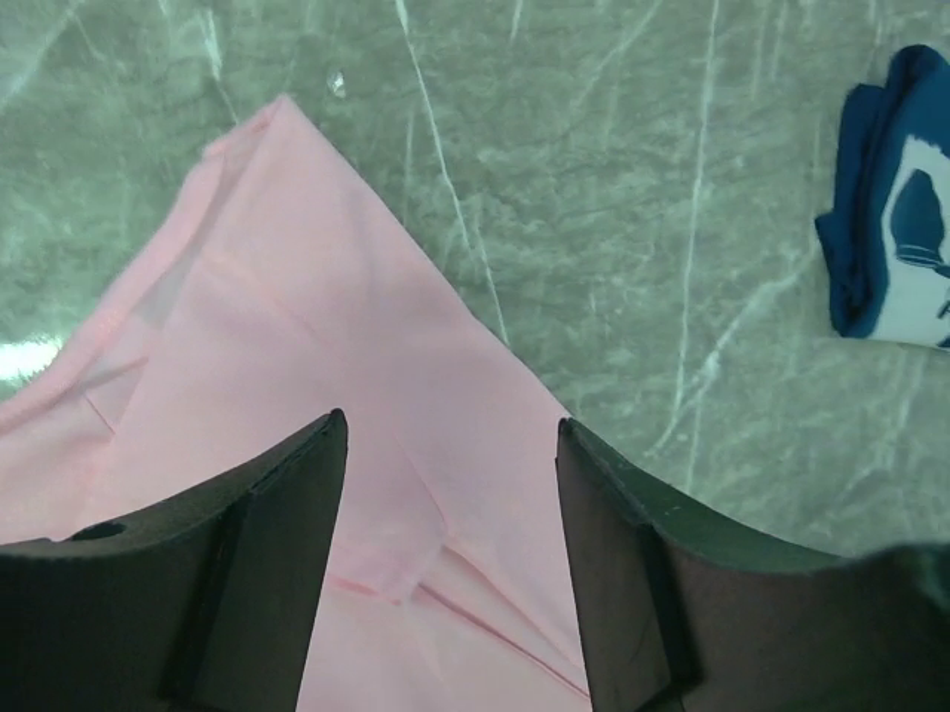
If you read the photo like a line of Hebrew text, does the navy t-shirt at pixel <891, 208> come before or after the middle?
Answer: before
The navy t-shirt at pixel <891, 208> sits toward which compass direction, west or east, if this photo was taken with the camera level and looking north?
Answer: east
